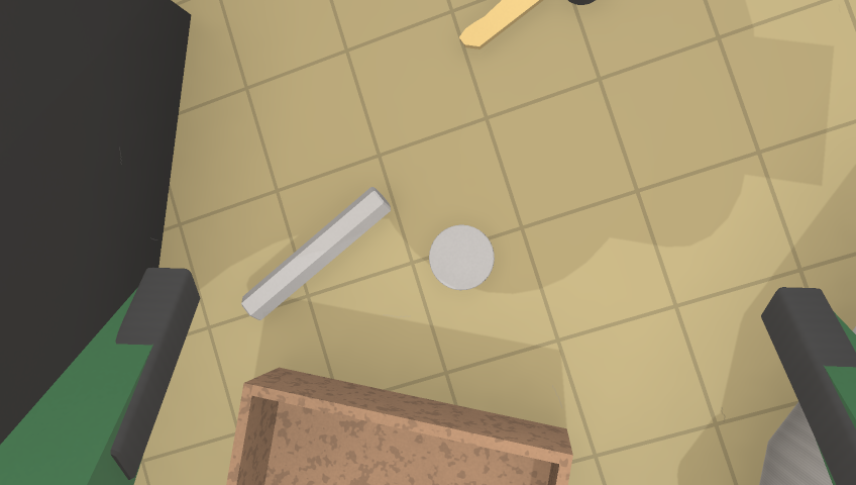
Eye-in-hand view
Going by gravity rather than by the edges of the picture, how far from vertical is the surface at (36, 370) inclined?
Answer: 0°.
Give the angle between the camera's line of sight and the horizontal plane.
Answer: 81°.
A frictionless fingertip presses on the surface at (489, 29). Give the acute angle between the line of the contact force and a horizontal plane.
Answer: 89°.
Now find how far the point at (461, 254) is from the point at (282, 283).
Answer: 2.1 inches.
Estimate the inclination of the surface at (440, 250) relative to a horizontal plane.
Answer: 0°.
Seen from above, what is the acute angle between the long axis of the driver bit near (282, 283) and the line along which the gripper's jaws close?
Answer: 41°.
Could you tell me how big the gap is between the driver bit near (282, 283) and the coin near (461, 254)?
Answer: 0.6 inches.
